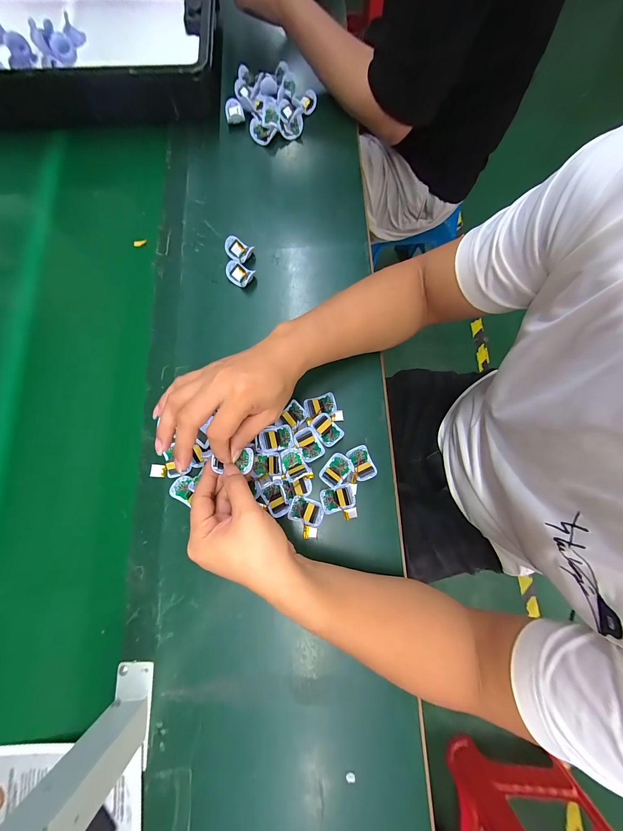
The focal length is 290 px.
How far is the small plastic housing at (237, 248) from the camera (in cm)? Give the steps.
Endpoints: (224, 242), (250, 257)
Physical span ≈ 4.7 cm
Apparent span = √((250 - 224)² + (257 - 242)²) = 30 px
Depth = focal length · physical span / apparent span = 290 · 4.7 / 30 = 45.4 cm
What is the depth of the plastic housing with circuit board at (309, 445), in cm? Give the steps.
Endpoints: (299, 430), (317, 459)
Physical span ≈ 4.5 cm
Apparent span = √((317 - 299)² + (459 - 430)²) = 34 px
Depth = focal length · physical span / apparent span = 290 · 4.5 / 34 = 38.4 cm
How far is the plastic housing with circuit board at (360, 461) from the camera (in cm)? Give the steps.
Endpoints: (356, 447), (369, 479)
Physical span ≈ 4.6 cm
Apparent span = √((369 - 356)² + (479 - 447)²) = 35 px
Depth = focal length · physical span / apparent span = 290 · 4.6 / 35 = 38.1 cm
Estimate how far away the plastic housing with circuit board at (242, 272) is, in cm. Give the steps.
Endpoints: (226, 266), (252, 280)
Physical span ≈ 4.6 cm
Apparent span = √((252 - 226)² + (280 - 266)²) = 30 px
Depth = focal length · physical span / apparent span = 290 · 4.6 / 30 = 44.5 cm
